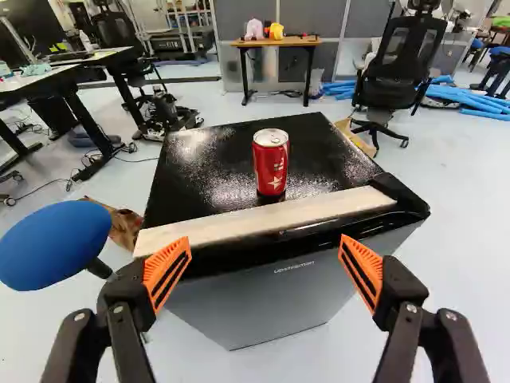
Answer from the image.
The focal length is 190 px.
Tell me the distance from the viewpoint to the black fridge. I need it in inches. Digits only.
15.8
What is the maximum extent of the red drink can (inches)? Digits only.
4.6
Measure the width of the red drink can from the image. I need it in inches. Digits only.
2.2
